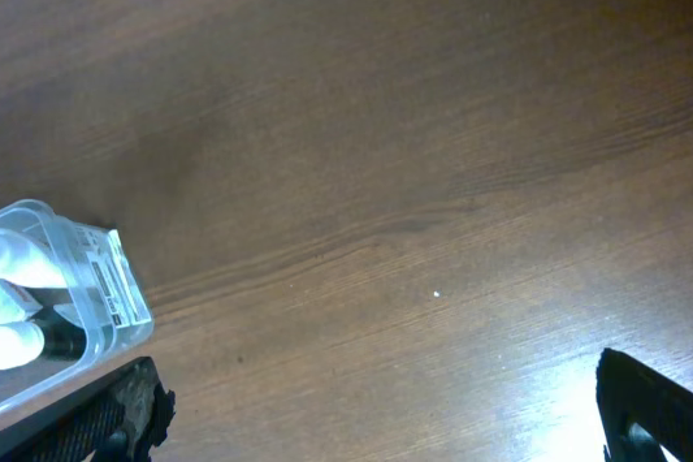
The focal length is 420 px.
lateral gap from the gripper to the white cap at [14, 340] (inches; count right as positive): -9
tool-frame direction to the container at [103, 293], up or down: down
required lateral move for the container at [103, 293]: left
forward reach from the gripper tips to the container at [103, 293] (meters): 0.21
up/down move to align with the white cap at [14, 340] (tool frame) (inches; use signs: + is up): -5
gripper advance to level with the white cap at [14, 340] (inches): 6
